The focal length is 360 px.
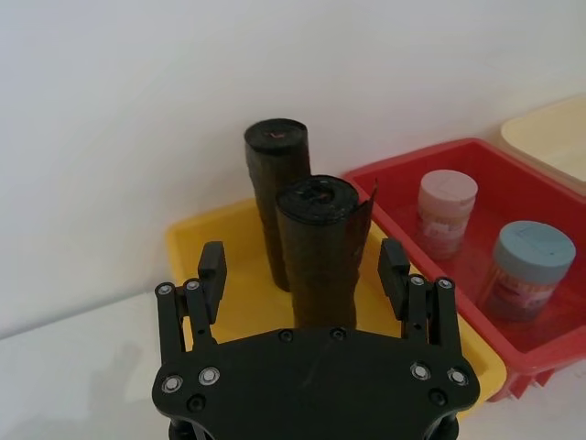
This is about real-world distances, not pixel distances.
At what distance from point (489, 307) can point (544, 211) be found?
0.132 metres

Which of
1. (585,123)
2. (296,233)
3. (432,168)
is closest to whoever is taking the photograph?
(296,233)

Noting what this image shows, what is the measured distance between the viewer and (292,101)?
314 mm

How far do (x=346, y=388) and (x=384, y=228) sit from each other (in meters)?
0.242

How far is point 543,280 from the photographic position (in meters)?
0.268

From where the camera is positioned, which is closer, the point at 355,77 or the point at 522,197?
the point at 355,77

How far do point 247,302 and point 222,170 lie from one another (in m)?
0.129

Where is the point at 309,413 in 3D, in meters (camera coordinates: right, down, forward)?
(0.005, 0.051, 0.094)

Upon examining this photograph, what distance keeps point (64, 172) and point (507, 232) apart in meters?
0.345

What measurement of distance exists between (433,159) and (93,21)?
1.162 ft

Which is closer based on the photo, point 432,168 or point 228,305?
point 228,305

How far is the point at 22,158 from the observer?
9.69 inches

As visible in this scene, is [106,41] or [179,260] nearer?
[106,41]

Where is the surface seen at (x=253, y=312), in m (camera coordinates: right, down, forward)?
(-0.037, 0.086, 0.340)

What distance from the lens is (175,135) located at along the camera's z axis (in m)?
0.285

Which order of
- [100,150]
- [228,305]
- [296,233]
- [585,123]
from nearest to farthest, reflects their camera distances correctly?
[296,233] → [100,150] → [228,305] → [585,123]

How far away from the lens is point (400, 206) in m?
0.434

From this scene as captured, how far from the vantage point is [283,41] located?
0.285 meters

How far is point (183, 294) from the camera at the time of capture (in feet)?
0.485

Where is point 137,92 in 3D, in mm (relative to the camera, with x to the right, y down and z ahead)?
(-111, -92, 256)

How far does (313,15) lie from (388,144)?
161 mm

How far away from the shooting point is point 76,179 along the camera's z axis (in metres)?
0.270

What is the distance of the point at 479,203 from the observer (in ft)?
1.457
